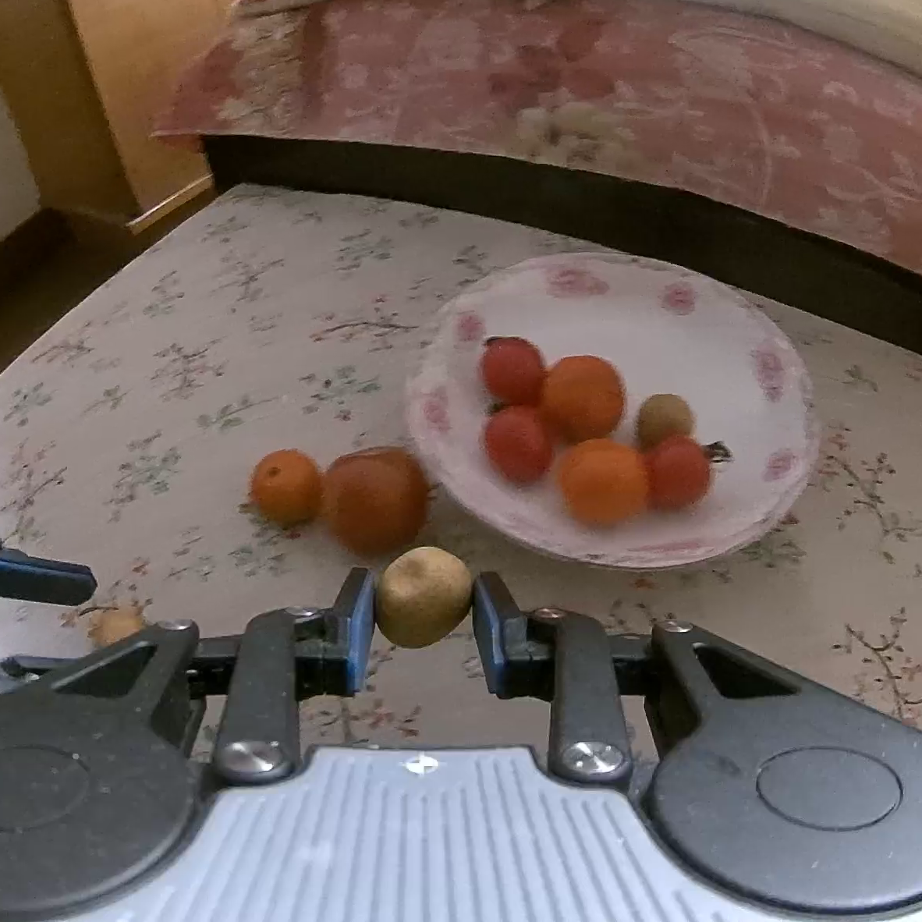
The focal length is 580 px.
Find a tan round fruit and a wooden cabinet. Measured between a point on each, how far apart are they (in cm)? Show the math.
Tan round fruit: pixel (423, 597), depth ≈ 13.9 cm
Wooden cabinet: pixel (104, 65), depth ≈ 59.6 cm
Gap across the image ≈ 73.2 cm
Depth gap = 59.6 - 13.9 = 45.7 cm
Total distance = √(gap across the image² + depth gap²) = √(73.2² + 45.7²) = 86.3 cm
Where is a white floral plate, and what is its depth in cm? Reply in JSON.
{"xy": [712, 330], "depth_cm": 26.6}
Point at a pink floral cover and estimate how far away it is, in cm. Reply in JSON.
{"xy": [650, 88], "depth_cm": 26.4}
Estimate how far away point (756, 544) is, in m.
0.212
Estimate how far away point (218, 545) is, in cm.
24.9
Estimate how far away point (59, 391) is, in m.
0.327
